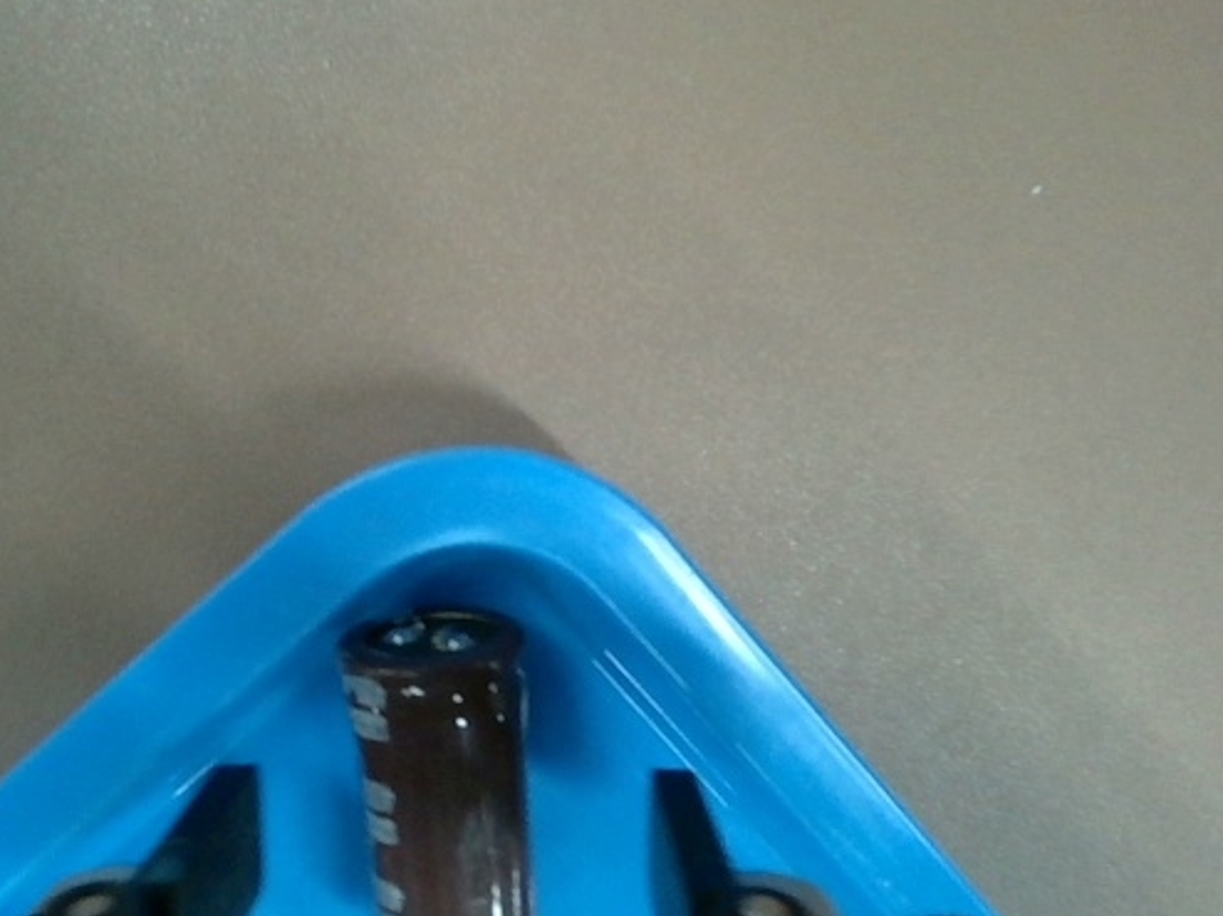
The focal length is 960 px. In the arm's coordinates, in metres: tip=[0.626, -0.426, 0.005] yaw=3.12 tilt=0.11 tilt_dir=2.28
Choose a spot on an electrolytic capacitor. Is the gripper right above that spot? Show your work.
Electrolytic capacitor: pixel (446, 833)
Going straight down, the gripper lands at: (452, 843)
Offset right in the picture: about 0.000 m
Offset up in the picture: about 0.015 m
Picture right, in the arm's axes = (cos(yaw), sin(yaw)) = (cos(3.12), sin(3.12)) = (-1.000, 0.022)
Picture up, in the arm's axes = (-sin(yaw), cos(yaw)) = (-0.022, -1.000)
Move = offset right * picture right + offset up * picture up = 0.000 * (-1.000, 0.022) + 0.015 * (-0.022, -1.000) = (0.000, -0.015) m
Target = tip + move = (0.626, -0.426) + (0.000, -0.015) = (0.626, -0.441) m
Length of the move = sqrt(0.000^2 + (-0.015)^2) = 0.015 m
Lined up (within 0.02 m)? 0.015 < 0.02, so yes
